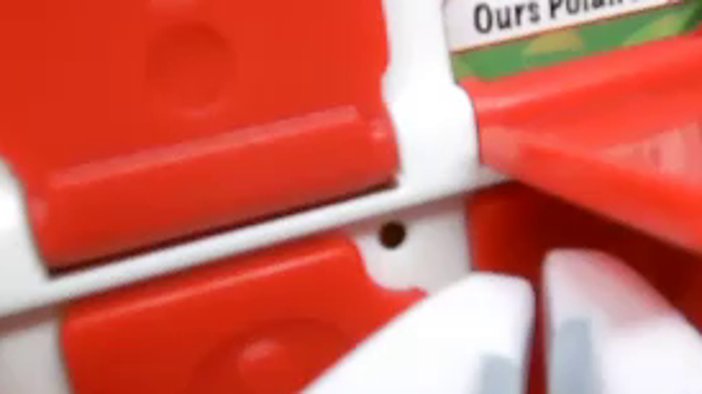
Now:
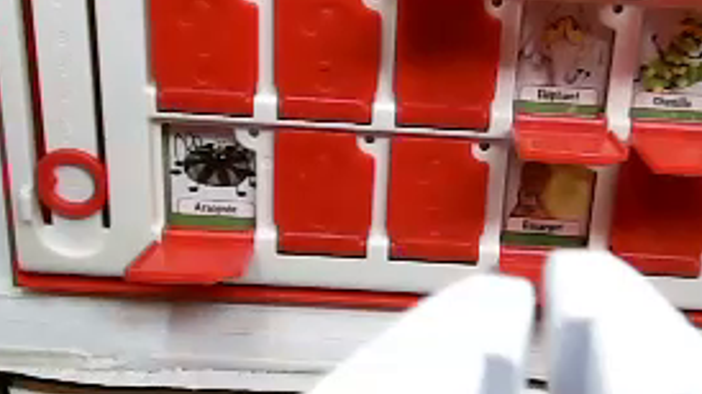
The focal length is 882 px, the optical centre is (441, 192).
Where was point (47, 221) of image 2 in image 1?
out of view
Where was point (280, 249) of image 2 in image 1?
out of view
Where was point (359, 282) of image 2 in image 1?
out of view
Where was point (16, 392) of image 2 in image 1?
out of view
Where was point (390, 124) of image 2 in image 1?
out of view
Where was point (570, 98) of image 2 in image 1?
out of view
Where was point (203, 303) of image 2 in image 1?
out of view
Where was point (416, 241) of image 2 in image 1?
out of view
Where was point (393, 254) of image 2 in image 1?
out of view
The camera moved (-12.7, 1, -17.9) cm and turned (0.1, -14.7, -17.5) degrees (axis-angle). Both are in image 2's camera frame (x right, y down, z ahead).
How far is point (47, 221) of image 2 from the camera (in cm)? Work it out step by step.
Match in image 1: out of view, so can't triangulate
Depth ≈ 25.0 cm
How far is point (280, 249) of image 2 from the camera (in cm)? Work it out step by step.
Match in image 1: out of view, so can't triangulate
Depth ≈ 25.4 cm
